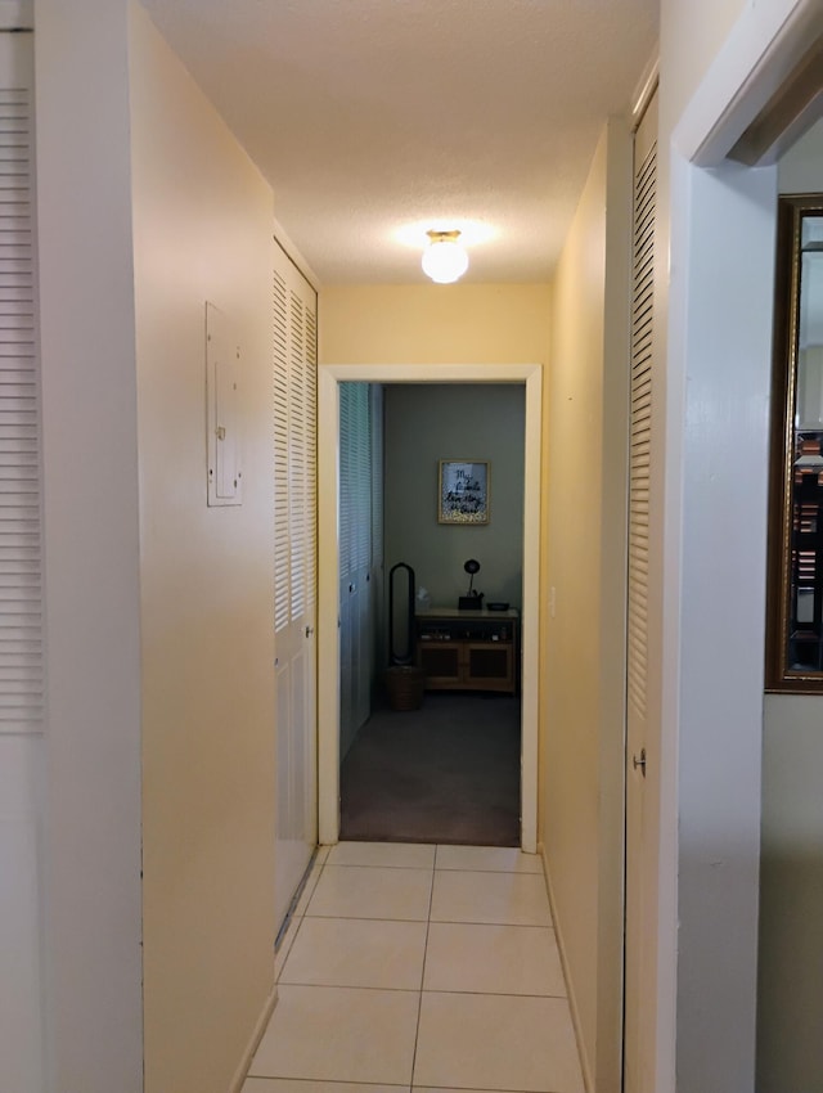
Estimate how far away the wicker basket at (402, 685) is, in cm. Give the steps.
Edge pixels: (404, 665), (404, 711)
Actual size ≈ 32.2 cm
Apparent size = 711 − 665 = 46 px
Focal length ≈ 840 px
Depth = focal length × actual size ÷ apparent size = 840 × 32.2 ÷ 46 = 588.0 cm
